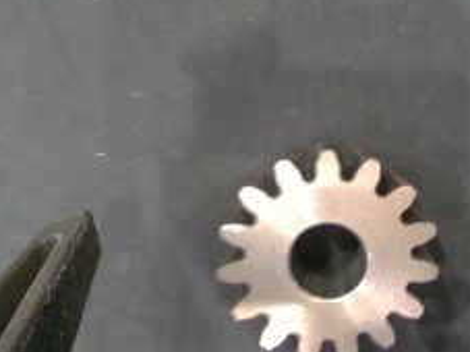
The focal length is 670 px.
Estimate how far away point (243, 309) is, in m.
0.136
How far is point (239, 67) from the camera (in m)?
0.145
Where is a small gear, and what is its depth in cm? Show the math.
Pixel: (326, 268)
Edge pixels: (242, 252), (432, 261)
Size in pixels = √((432 - 242)² + (261 - 252)²) = 190 px
Physical size ≈ 3.8 cm
Distance from the camera = focal length × physical size / size in pixels = 670 × 3.8 / 190 = 13.4 cm
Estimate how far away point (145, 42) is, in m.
0.144
